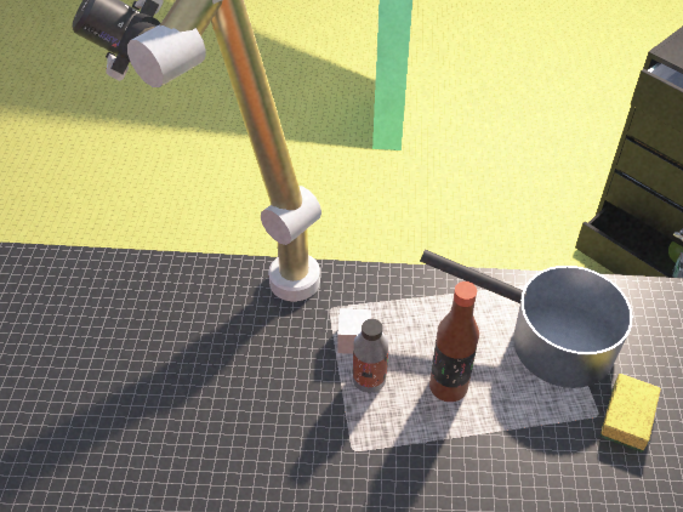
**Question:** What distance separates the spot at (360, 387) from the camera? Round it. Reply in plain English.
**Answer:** Close to 4 feet.

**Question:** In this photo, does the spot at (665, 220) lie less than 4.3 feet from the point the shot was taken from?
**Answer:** Nope.

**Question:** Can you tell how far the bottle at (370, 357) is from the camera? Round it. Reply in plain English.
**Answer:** Roughly 4 feet.

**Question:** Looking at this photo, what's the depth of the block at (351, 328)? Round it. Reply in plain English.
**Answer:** Looks like 4 feet.

